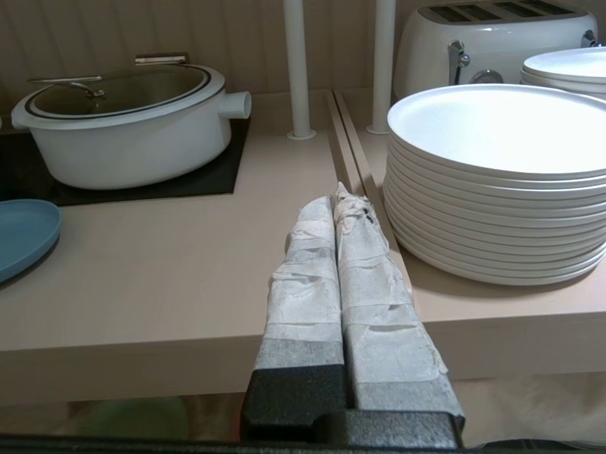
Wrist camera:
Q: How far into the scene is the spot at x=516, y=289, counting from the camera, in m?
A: 0.361
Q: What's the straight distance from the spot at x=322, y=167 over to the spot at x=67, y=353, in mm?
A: 382
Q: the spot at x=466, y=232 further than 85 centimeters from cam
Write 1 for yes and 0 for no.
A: 0
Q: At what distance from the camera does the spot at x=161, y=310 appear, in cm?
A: 36.9
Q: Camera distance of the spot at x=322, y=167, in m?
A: 0.579
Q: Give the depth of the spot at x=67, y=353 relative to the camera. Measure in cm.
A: 34.6
